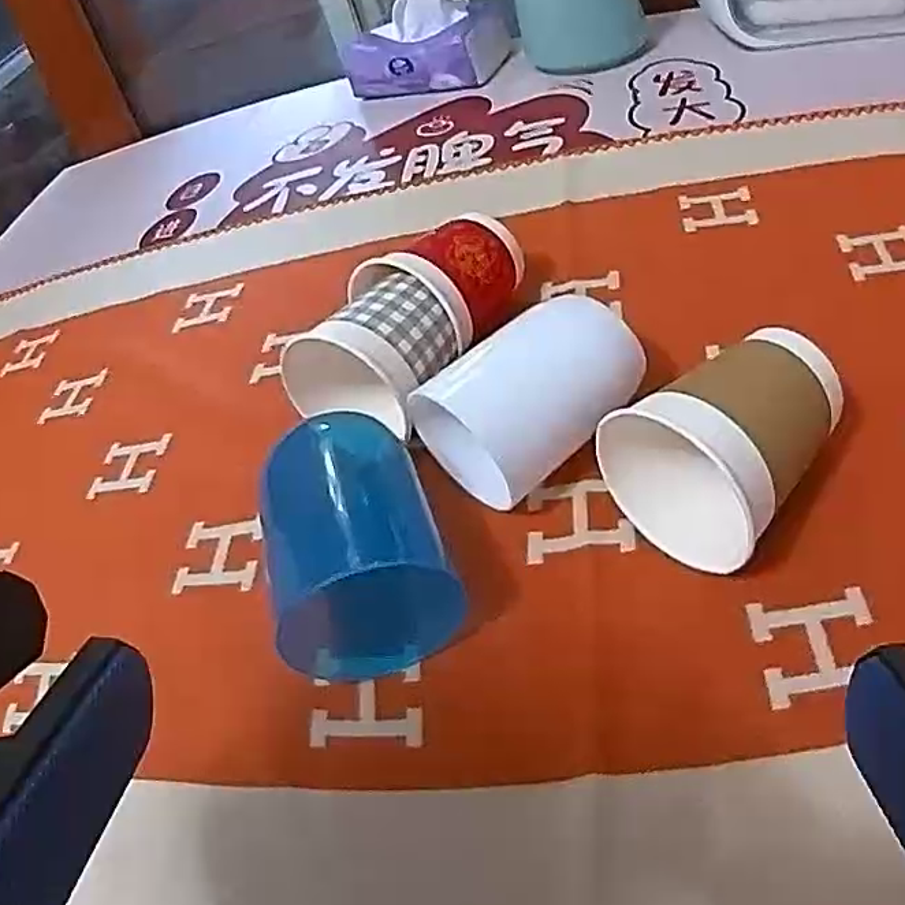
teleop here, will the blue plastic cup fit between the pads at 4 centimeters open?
Nope

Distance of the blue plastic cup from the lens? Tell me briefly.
Close to 29.3 centimeters.

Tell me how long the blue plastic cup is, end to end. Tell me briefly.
close to 10.8 centimeters

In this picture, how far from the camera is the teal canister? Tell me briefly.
Maybe 65.4 centimeters.

